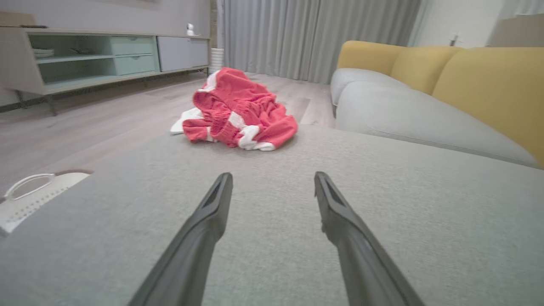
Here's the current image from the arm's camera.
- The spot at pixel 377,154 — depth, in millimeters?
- 355 millimeters.
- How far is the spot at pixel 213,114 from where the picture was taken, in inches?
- 13.4 inches.
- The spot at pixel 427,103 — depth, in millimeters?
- 944 millimeters.
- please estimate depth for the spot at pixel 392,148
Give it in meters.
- 0.389 meters.
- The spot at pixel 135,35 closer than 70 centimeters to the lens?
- No.
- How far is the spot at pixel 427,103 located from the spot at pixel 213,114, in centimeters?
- 103.5 centimeters.
